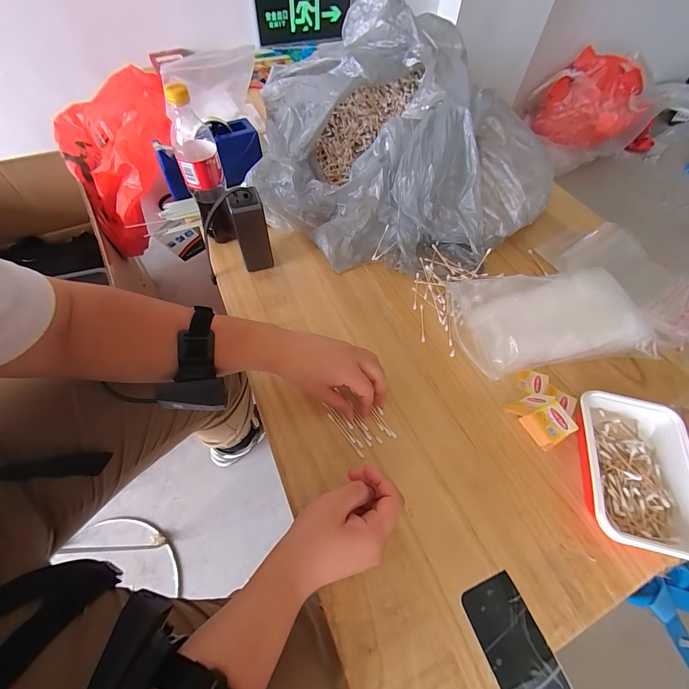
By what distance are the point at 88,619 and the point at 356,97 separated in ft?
3.037

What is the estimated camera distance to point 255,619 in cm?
26.5

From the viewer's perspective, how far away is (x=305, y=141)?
0.603 m

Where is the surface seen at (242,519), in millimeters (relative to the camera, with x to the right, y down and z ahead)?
(-250, 426, 817)

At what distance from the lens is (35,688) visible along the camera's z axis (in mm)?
267

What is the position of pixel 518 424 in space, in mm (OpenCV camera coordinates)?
(231, 104, 441)

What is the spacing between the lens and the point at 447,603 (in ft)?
1.145

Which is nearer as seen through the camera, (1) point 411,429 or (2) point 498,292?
(1) point 411,429

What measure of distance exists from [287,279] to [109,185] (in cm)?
58.0

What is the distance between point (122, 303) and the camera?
33.9 cm

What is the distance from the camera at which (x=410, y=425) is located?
1.435ft

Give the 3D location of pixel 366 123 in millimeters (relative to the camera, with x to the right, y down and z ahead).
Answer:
(49, -488, 692)

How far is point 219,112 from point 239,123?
0.121 meters

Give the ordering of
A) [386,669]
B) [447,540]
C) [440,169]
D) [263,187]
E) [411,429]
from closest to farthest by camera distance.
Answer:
[386,669], [447,540], [411,429], [440,169], [263,187]

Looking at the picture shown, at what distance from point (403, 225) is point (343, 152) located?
0.945 ft

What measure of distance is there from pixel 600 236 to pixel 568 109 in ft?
6.145

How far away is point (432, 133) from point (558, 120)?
2.041 m

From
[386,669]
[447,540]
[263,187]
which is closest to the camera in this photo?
[386,669]

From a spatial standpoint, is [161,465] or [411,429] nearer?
[411,429]

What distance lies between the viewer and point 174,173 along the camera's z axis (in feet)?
2.133

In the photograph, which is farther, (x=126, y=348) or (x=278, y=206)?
(x=278, y=206)

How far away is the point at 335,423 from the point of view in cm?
42.6

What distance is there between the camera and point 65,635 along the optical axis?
29.4cm
